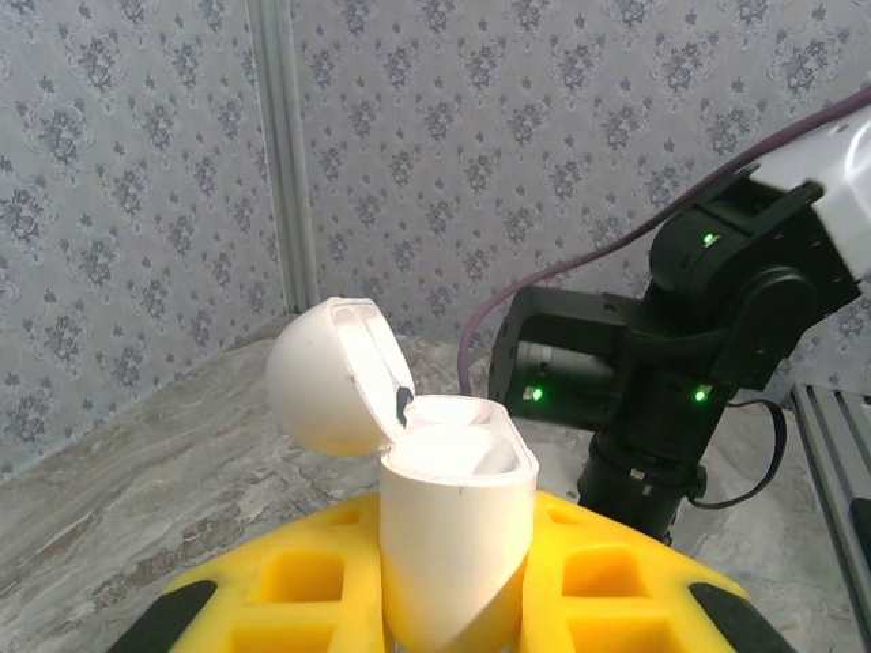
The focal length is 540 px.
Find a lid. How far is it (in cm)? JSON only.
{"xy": [340, 387], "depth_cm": 6.9}
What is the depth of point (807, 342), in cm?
63.2
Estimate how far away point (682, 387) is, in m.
0.238
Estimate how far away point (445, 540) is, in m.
0.061
